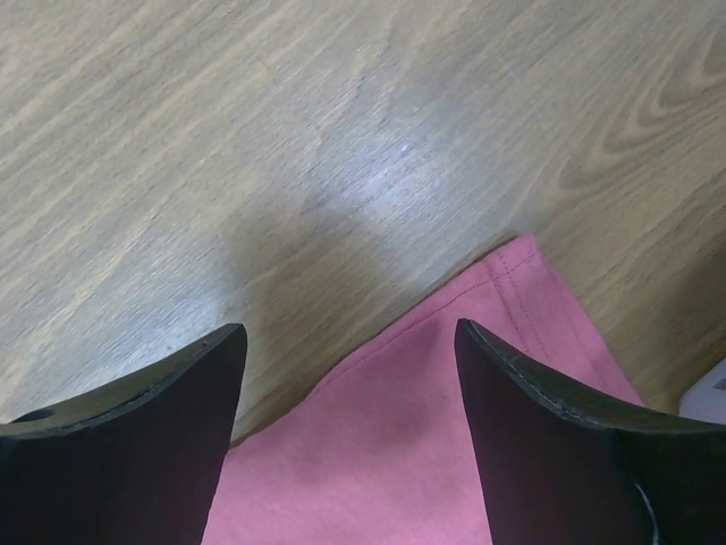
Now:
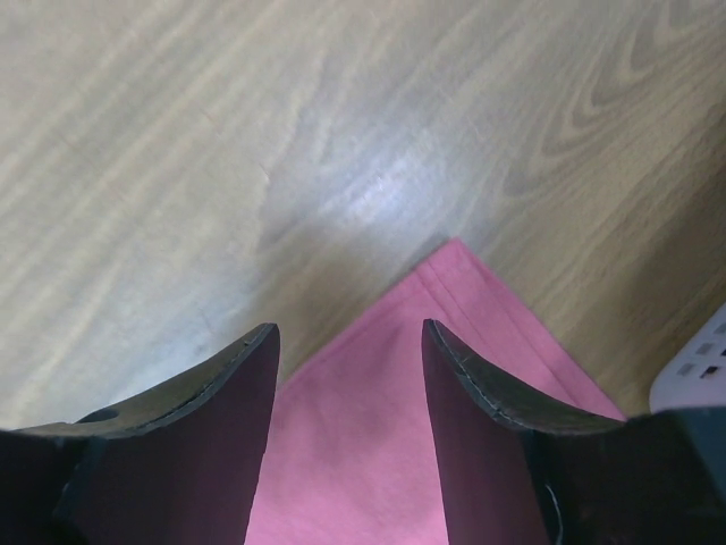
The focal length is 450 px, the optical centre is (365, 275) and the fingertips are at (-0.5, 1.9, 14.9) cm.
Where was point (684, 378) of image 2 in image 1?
[721, 392]
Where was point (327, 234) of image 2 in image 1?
[375, 205]
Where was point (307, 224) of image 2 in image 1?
[356, 192]
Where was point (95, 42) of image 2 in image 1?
out of view
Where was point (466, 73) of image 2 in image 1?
[537, 55]
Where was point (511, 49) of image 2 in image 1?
[586, 36]
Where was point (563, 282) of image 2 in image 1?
[607, 282]
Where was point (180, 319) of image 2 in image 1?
[213, 275]
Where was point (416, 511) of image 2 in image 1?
[448, 506]
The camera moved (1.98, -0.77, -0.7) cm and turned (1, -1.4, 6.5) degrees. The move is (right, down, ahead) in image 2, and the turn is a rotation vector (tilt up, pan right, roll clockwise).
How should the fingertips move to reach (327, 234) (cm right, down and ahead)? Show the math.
Match in image 1: (375, 205)
Lens distortion: small
Without the rotation = (375, 205) rotated by (-1, 1.4, -6.5) degrees = (378, 212)
Disparity in x = 378 - 327 = 51 px
Pixels from centre = 378 - 365 = 13 px
Depth = (focal length * move right - pixels from centre * move ahead) / disparity = (450 * 1.98 - 13 * (-0.7)) / 51 = (891 - (-9.1)) / 51 = 900.1 / 51 = 17.6 cm
Right of the camera = (x - centre x) * depth / focal length = (327 - 365) * 17.6 / 450 = -1.5 cm
Down from the camera = (y - centre y) * depth / focal length = (234 - 275) * 17.6 / 450 = -1.6 cm
From the fingertips = (right, down, depth) - fingertips = (-1.5, -1.6, 17.6) - (-0.5, 1.9, 14.9) = (-1.0, -3.5, 2.7) cm
Between the fingers? no
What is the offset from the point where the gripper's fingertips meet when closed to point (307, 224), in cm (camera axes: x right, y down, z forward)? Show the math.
Match in image 1: (356, 192)
Lens distortion: small
Without the rotation = (356, 192) rotated by (-1, 1.4, -6.5) degrees = (358, 201)
Disparity in x = 358 - 307 = 51 px
Pixels from centre = 358 - 365 = -7 px
Depth = (focal length * move right - pixels from centre * move ahead) / disparity = (450 * 1.98 - (-7) * (-0.7)) / 51 = (891 - 4.9) / 51 = 886.1 / 51 = 17.4 cm
Right of the camera = (x - centre x) * depth / focal length = (307 - 365) * 17.4 / 450 = -2.2 cm
Down from the camera = (y - centre y) * depth / focal length = (224 - 275) * 17.4 / 450 = -2.0 cm
From the fingertips = (right, down, depth) - fingertips = (-2.2, -2.0, 17.4) - (-0.5, 1.9, 14.9) = (-1.7, -3.9, 2.5) cm
Between the fingers? no
